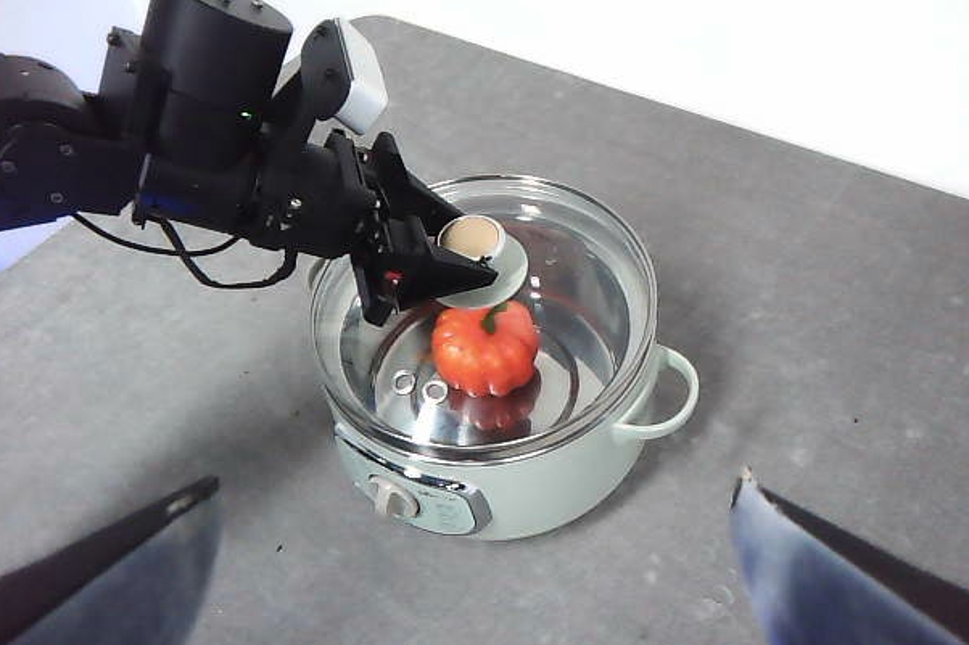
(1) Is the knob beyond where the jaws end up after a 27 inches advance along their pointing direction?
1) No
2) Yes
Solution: 1)
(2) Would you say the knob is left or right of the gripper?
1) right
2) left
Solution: 2)
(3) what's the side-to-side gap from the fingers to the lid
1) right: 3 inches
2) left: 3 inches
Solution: 1)
